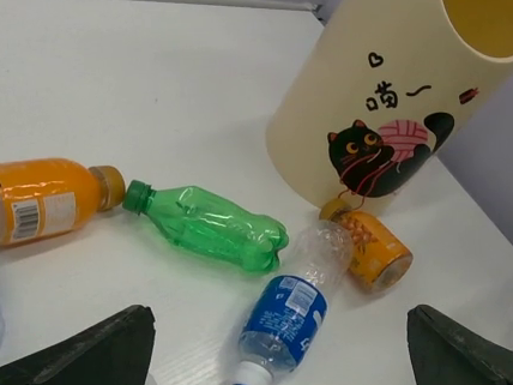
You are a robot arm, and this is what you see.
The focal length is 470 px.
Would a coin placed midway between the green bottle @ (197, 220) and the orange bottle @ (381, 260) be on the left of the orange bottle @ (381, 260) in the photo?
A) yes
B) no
A
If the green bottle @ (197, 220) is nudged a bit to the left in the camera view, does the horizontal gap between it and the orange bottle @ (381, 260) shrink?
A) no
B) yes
A
